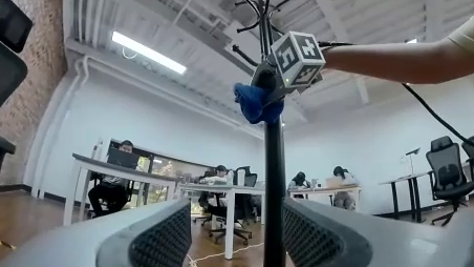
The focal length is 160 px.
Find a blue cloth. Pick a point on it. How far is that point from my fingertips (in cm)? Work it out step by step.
Where the fingertips would meet: at (247, 196), depth: about 11.0 cm
Blue cloth: at (252, 98), depth: about 35.8 cm
Forward = object depth - fingertip depth = 35.8 - 11.0 = 24.8 cm
Right of the fingertips: about 2.7 cm
Down from the fingertips: about -11.1 cm
Total distance = sqrt(forward^2 + right^2 + down^2) = sqrt(24.8^2 + 2.7^2 + (-11.1)^2) = 27.3 cm
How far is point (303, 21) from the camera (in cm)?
200.3
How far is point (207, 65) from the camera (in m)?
2.974
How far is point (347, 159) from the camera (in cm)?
327.9
